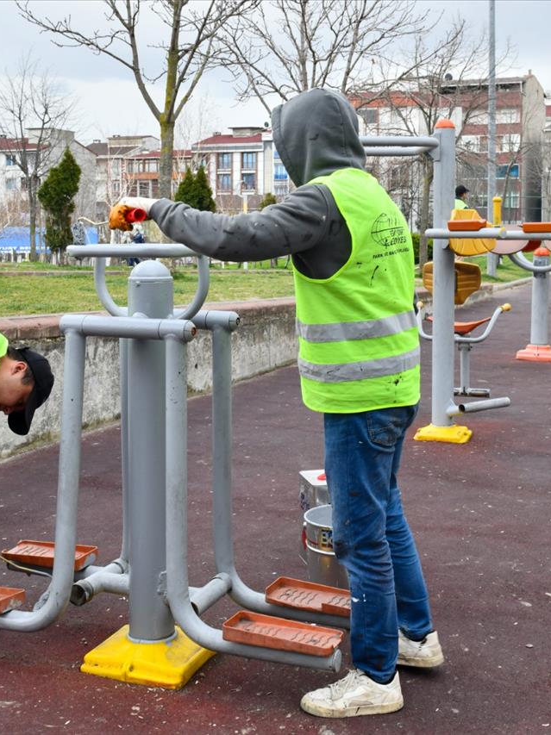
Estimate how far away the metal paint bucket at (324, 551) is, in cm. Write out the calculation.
Edges: (317, 506), (336, 587)
Actual size ≈ 33.7 cm
Size in the image = √((336 − 317)² + (587 − 506)²) = 83 px
Focal length ≈ 1020 px
Distance = focal length × actual size ÷ size in the image = 1020 × 33.7 ÷ 83 = 414.1 cm
